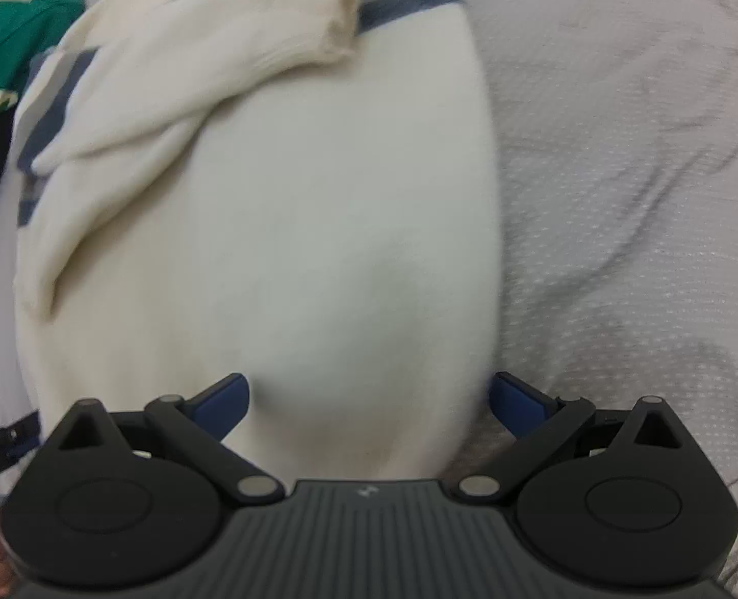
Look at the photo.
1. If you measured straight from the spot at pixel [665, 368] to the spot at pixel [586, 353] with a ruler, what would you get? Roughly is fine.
roughly 41 millimeters
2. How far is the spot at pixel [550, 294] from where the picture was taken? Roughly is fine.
roughly 146 millimeters
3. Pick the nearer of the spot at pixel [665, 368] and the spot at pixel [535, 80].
the spot at pixel [665, 368]
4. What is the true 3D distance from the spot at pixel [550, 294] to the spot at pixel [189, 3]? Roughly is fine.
roughly 316 millimeters
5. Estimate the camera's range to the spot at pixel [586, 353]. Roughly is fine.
roughly 139 millimeters
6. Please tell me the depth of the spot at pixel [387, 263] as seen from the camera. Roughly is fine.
roughly 153 millimeters
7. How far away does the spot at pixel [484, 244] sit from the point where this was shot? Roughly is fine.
roughly 150 millimeters
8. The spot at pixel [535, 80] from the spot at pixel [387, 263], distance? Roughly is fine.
roughly 127 millimeters
